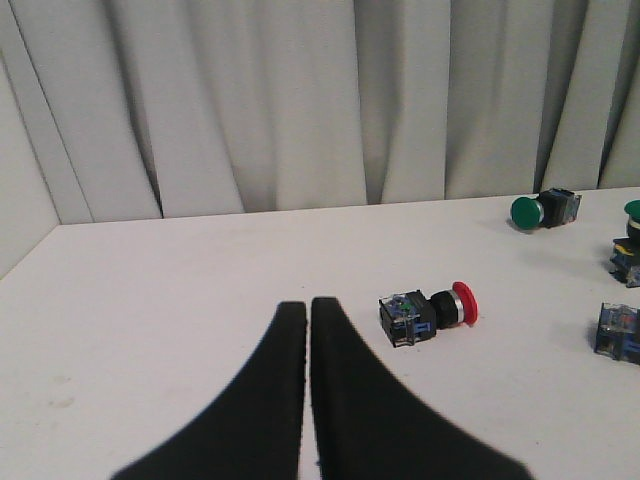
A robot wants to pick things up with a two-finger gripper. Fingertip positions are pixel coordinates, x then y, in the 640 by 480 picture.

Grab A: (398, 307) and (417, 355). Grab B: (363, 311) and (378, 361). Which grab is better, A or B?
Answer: A

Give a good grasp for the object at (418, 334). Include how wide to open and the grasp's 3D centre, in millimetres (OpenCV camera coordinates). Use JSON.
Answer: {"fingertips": [[372, 308], [440, 355]], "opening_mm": 84, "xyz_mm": [73, 98, 428]}

